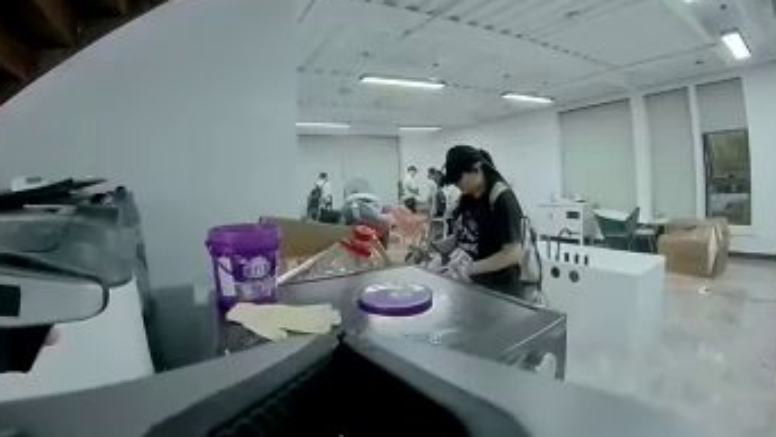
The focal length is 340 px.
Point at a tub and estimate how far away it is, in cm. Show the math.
Location: (242, 265)
Opposite edges: (212, 267), (276, 267)
Size in pixels = 276 - 212 = 64 px
True size ≈ 13.7 cm
Distance from the camera = focal length * true size / size in pixels = 340 * 13.7 / 64 = 72.8 cm
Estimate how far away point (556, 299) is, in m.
2.76
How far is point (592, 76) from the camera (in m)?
4.12
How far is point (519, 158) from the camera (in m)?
5.34
